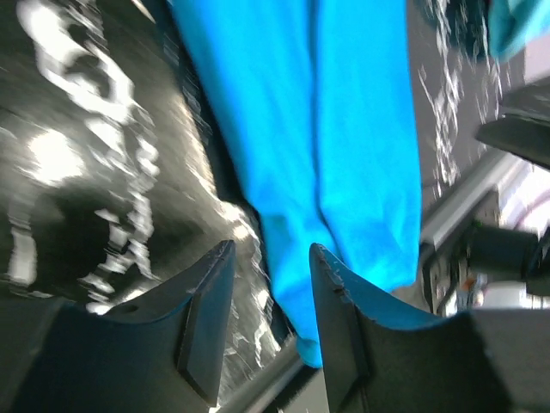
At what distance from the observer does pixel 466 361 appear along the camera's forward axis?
0.037m

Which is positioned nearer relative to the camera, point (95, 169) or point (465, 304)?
point (95, 169)

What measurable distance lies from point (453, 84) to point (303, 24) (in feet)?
0.723

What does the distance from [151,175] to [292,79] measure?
0.295 ft

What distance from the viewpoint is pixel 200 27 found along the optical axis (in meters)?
0.144

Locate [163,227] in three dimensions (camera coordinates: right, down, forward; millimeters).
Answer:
(-51, 8, 153)

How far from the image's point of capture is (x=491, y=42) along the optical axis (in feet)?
1.234

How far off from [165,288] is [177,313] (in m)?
0.021

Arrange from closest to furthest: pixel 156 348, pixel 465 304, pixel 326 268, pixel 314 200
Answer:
pixel 156 348, pixel 326 268, pixel 314 200, pixel 465 304

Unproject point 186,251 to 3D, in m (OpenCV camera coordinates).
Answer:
(-0.043, 0.020, 0.162)

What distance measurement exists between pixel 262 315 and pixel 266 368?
0.042 metres

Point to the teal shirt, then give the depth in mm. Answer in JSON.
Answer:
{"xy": [327, 128], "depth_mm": 197}

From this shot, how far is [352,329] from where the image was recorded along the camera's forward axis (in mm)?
76

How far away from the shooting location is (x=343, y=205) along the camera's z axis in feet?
0.723

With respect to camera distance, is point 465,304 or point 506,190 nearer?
point 465,304

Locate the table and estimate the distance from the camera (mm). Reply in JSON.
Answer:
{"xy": [86, 172], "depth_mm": 129}

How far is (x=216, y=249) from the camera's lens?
0.132 meters

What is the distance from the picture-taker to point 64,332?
39 millimetres

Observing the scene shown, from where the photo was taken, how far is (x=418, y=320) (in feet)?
0.222
